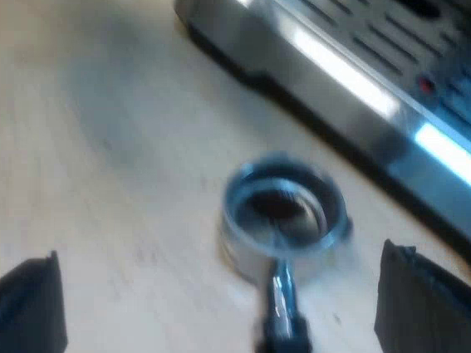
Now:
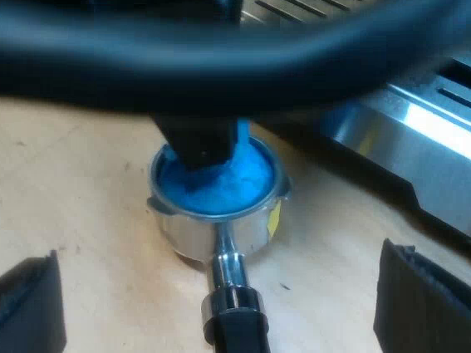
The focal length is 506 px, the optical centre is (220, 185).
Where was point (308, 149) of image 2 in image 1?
[371, 175]
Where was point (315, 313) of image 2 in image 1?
[357, 347]
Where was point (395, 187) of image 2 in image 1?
[452, 232]
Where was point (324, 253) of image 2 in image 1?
[373, 288]
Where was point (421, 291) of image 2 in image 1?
on the gripper
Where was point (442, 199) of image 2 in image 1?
out of view
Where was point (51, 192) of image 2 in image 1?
[125, 189]
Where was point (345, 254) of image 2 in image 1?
hidden
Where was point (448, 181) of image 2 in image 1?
out of view
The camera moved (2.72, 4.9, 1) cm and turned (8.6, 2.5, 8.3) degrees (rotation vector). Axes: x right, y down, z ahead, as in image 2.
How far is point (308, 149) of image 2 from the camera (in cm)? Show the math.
In image 1: (371, 175)
Lens distortion: small
Without the rotation = (371, 175) rotated by (-8.6, -2.5, -8.3) degrees = (350, 231)
Parallax in y = 231 − 149 = 82 px
Pixels from centre = 231 − 185 = 46 px
Depth = (focal length × move down − pixels from centre × move ahead) / parallax = (506 × 4.9 − 46 × 1) / 82 = (2479.4 − 46) / 82 = 2433.4 / 82 = 29.7 cm
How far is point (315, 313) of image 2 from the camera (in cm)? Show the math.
In image 1: (357, 347)
Lens distortion: small
Without the rotation = (357, 347) rotated by (-8.6, -2.5, -8.3) degrees = (369, 411)
Parallax in y = 411 − 313 = 98 px
Pixels from centre = 411 − 185 = 226 px
Depth = (focal length × move down − pixels from centre × move ahead) / parallax = (506 × 4.9 − 226 × 1) / 98 = (2479.4 − 226) / 98 = 2253.4 / 98 = 23.0 cm
